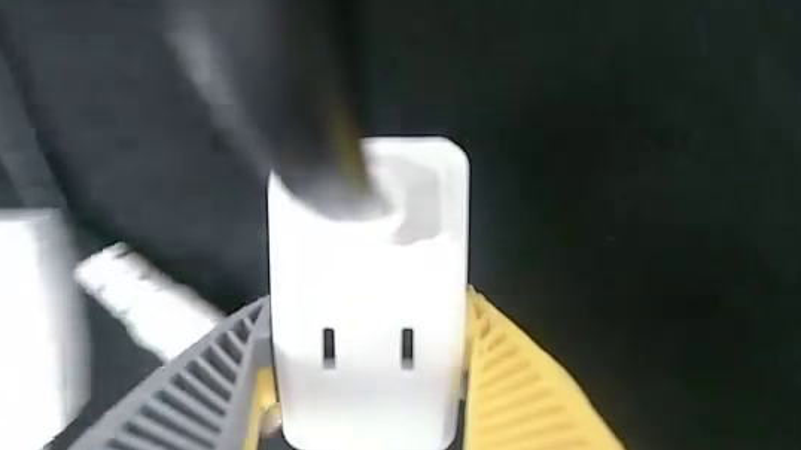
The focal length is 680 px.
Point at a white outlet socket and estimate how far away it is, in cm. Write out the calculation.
Location: (369, 313)
Opposite edges: (271, 309), (463, 309)
Size in the image = 463 - 271 = 192 px
Physical size ≈ 3.1 cm
Depth = focal length · physical size / size in the image = 680 · 3.1 / 192 = 11.0 cm
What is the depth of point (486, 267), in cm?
15.1
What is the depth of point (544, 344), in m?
0.154
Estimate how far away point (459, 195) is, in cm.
10.6
